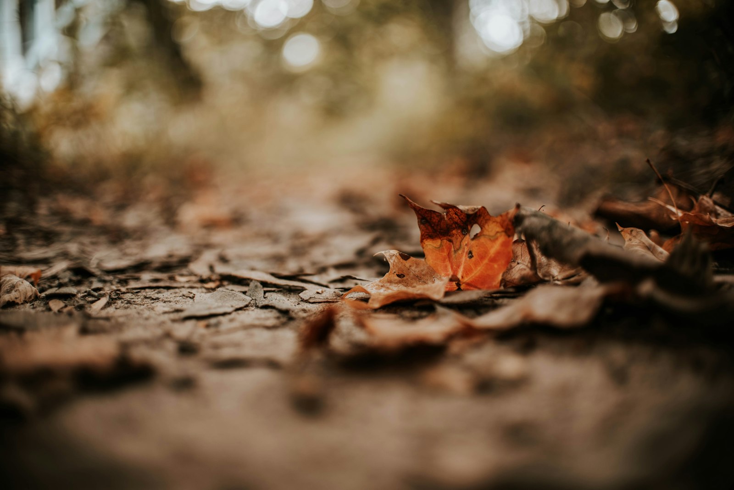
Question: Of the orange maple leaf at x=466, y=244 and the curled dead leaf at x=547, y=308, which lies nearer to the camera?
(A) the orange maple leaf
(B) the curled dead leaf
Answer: B

